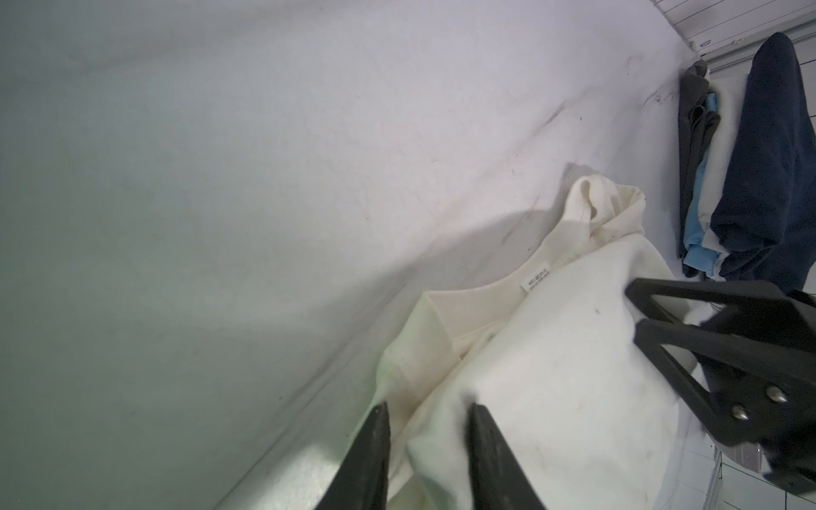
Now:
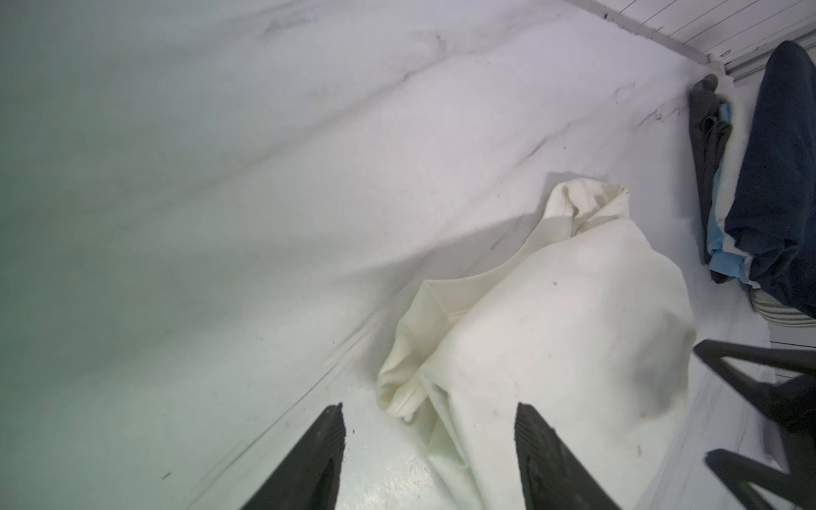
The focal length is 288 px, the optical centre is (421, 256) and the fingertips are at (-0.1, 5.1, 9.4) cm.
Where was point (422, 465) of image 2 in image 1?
out of view
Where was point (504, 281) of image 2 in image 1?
[531, 301]
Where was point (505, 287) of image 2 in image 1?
[536, 313]
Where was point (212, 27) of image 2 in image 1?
out of view
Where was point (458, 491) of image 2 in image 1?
out of view
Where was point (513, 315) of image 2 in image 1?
[545, 355]
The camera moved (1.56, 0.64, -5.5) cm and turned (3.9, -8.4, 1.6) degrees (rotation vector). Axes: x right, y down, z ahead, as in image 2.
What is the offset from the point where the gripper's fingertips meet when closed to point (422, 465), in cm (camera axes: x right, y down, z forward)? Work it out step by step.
Same point in image 1: out of view, so can't triangulate
Estimated depth ≈ 16.4 cm
Right of the camera ≈ 0.0 cm
Down from the camera ≈ 11.2 cm
From the fingertips = (right, down, depth) - fingertips = (0.0, 11.2, 16.4) - (-0.1, 5.1, 9.4) = (0.1, 6.1, 7.0) cm
Would the fingertips close on that exact spot? no
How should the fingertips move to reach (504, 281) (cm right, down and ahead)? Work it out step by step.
Same point in image 1: (531, 301)
Lens distortion: small
Without the rotation = (531, 301) rotated by (-3.9, 8.4, -1.6) degrees = (586, 321)
Disparity in x = 586 - 504 = 82 px
Pixels from centre = 586 - 421 = 165 px
Depth = (focal length · move right - pixels from centre · move ahead) / disparity = (288 · 1.56 - 165 · (-5.5)) / 82 = (449.28 - (-907.5)) / 82 = 1356.78 / 82 = 16.5 cm
Right of the camera = (x - centre x) · depth / focal length = (504 - 421) · 16.5 / 288 = 4.8 cm
Down from the camera = (y - centre y) · depth / focal length = (281 - 256) · 16.5 / 288 = 1.4 cm
From the fingertips = (right, down, depth) - fingertips = (4.8, 1.4, 16.5) - (-0.1, 5.1, 9.4) = (4.9, -3.7, 7.1) cm
Would the fingertips close on that exact spot? no
